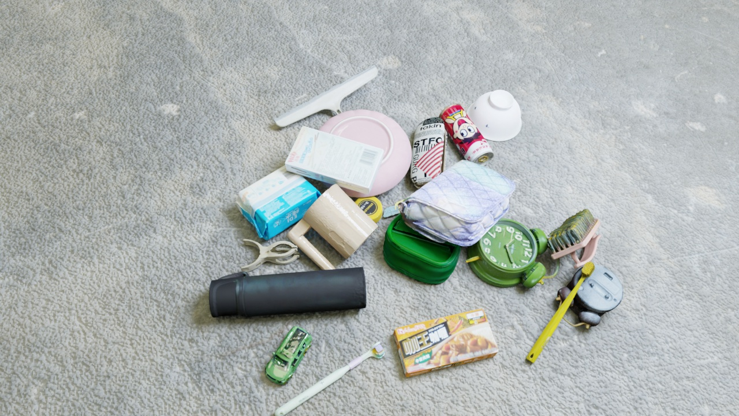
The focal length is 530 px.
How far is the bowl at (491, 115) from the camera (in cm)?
109.3
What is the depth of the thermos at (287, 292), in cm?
85.7
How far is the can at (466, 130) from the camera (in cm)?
105.7
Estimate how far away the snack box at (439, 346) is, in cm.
84.5
